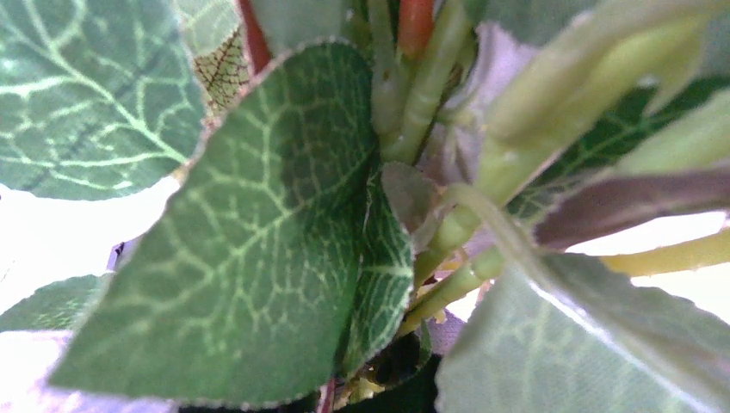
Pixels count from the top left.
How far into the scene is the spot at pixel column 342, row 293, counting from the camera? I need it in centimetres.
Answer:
7.6
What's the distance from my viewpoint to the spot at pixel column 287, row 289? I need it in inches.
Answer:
2.5
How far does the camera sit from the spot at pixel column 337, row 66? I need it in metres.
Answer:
0.068
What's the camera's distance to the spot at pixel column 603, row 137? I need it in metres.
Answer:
0.073
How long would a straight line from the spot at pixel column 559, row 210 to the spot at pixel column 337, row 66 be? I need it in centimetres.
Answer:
5.5
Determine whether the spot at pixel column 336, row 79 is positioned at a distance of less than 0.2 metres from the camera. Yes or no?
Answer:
Yes
